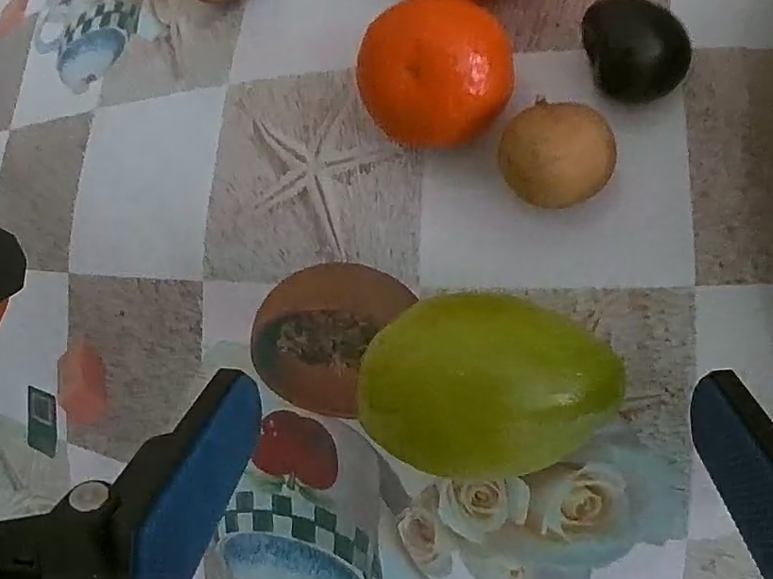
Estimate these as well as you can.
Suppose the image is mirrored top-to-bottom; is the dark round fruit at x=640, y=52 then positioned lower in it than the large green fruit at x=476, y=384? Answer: yes
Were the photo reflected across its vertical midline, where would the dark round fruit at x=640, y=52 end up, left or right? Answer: left
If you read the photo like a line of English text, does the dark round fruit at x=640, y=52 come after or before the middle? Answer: after
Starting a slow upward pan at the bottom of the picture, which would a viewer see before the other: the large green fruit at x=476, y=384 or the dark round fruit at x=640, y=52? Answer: the large green fruit
